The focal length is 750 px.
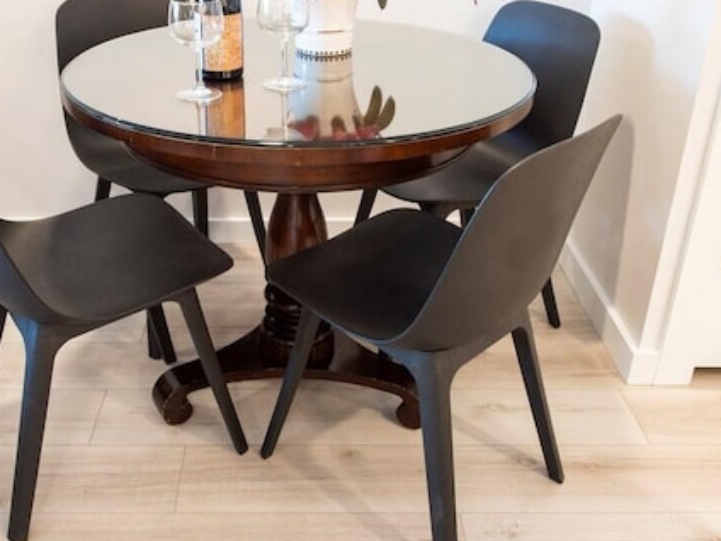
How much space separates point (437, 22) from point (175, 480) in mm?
1499

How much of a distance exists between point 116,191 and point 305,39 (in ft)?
3.46

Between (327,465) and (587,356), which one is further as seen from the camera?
(587,356)

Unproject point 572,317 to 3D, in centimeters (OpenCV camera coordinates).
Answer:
(59, 13, 220)

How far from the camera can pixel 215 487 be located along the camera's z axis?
1.54 meters

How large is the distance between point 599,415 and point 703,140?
0.66m

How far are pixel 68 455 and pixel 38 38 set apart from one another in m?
1.26

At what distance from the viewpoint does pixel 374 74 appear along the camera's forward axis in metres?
1.53

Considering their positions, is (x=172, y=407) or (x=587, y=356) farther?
(x=587, y=356)

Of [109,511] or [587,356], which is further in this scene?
[587,356]

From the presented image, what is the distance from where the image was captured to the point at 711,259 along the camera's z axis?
1795 mm

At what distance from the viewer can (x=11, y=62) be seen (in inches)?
85.2

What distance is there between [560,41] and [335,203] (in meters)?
0.90

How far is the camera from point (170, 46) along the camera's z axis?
5.40ft

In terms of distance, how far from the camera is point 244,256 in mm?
2438

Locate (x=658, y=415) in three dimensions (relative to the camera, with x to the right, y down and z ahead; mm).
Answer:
(689, 335, 1840)

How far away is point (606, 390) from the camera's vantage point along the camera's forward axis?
75.2 inches

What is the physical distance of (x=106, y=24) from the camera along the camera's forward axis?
197 centimetres

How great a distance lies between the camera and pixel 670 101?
1.74 meters

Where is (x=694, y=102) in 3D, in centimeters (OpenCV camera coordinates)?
(70, -35, 164)

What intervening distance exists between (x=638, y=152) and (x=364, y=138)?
39.4 inches
